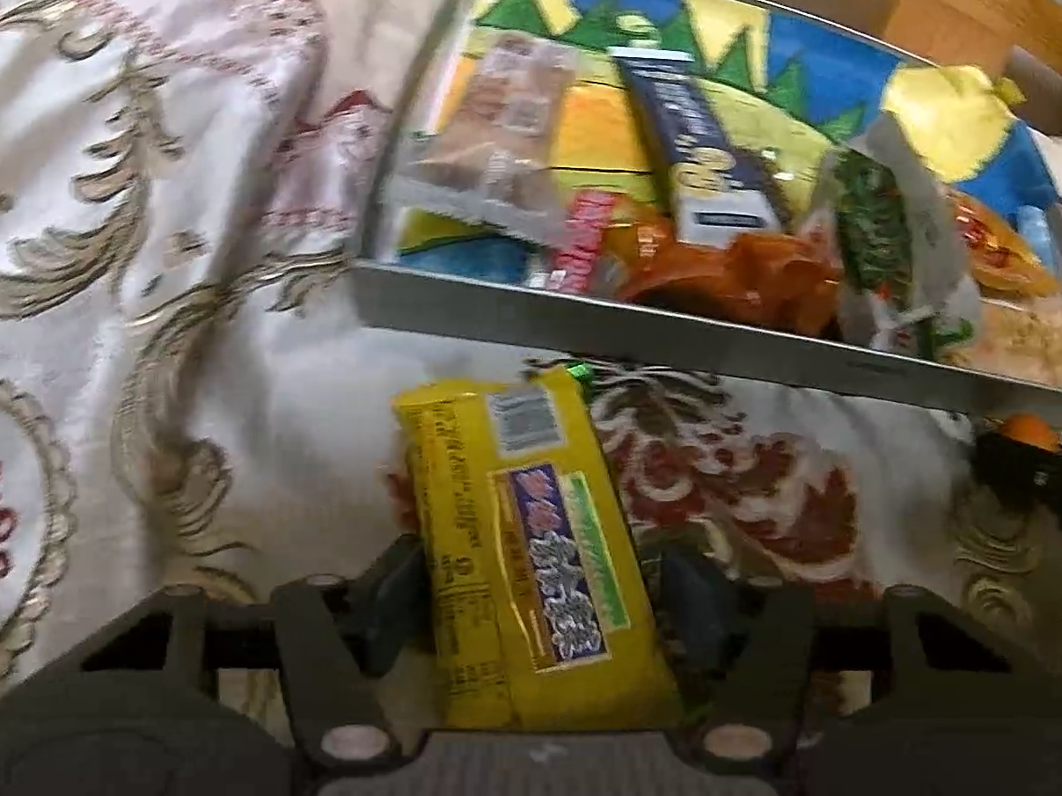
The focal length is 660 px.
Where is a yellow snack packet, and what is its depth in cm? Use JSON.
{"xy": [545, 628], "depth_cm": 13.4}
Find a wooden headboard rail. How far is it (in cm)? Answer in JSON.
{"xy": [955, 4], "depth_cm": 34.2}
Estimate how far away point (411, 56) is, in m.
0.30
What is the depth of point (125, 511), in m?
0.14
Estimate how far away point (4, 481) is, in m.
0.12
